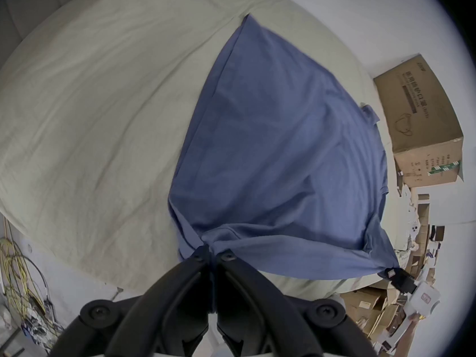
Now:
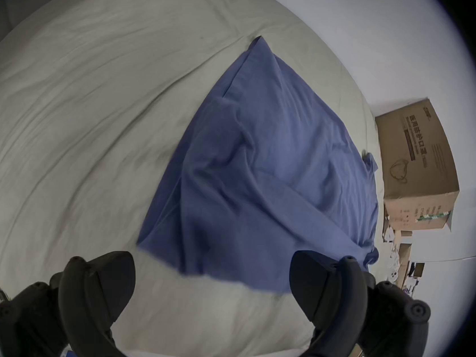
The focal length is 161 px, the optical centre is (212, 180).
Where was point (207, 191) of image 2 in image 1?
[228, 116]
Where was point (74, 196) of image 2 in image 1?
[130, 127]
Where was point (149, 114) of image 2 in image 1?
[180, 73]
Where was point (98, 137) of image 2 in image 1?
[145, 89]
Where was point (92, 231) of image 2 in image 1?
[145, 149]
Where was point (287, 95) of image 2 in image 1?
[278, 56]
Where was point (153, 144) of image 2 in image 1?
[186, 89]
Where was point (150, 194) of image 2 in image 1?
[188, 120]
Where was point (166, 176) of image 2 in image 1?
[198, 108]
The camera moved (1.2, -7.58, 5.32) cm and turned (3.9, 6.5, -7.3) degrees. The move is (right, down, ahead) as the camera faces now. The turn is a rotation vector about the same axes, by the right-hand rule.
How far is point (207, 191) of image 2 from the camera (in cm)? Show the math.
Match in image 1: (228, 116)
Lens distortion: small
Without the rotation = (228, 116) rotated by (-3.9, -6.5, 7.3) degrees = (217, 130)
Parallax in y = 130 − 191 = -61 px
Pixels from centre = 130 − 180 = -50 px
Depth = (focal length × move down − pixels from centre × move ahead) / parallax = (161 × (-7.58) − (-50) × 5.32) / (-61) = (-1220.38 − (-266)) / (-61) = -954.38 / (-61) = 15.6 cm
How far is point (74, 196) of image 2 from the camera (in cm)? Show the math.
Match in image 1: (130, 127)
Lens distortion: too large to triangulate
Depth by eye ≈ 10.2 cm
